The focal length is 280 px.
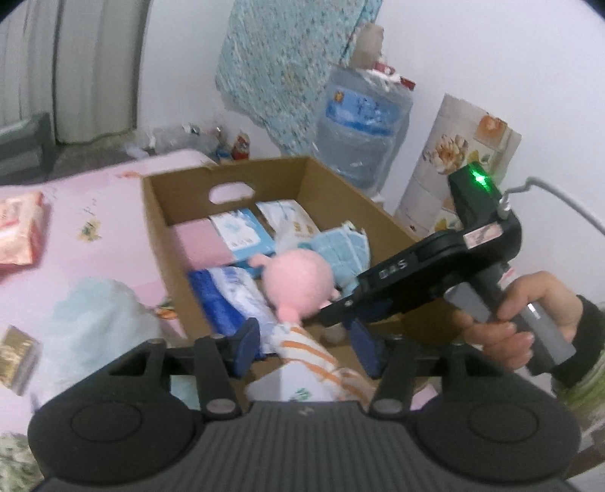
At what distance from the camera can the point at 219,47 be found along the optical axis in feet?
5.01

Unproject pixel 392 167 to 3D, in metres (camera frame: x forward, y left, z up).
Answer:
(0.888, -0.293, 0.301)

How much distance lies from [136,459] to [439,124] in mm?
756

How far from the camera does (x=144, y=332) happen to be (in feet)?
0.63

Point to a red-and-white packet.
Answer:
(19, 231)

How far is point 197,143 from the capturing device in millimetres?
1636

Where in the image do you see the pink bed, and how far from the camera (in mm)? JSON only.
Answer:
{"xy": [106, 212], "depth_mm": 418}

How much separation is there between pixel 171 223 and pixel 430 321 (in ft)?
1.27

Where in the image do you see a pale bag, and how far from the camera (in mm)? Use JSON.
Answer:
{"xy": [95, 322], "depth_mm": 169}

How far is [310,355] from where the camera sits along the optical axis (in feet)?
0.83

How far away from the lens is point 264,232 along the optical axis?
426mm

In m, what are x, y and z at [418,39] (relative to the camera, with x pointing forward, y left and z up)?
(0.650, -0.360, 0.696)

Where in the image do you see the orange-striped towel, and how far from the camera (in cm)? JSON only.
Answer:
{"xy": [314, 352], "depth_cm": 25.8}

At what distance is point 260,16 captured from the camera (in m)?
1.16

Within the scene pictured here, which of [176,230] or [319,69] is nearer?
[176,230]

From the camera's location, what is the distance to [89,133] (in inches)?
62.92

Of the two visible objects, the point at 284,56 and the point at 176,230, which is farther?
the point at 284,56

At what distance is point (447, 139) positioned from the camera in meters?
0.57

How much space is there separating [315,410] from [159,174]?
369 millimetres

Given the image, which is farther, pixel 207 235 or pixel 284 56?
pixel 284 56

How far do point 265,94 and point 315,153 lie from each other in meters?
0.78
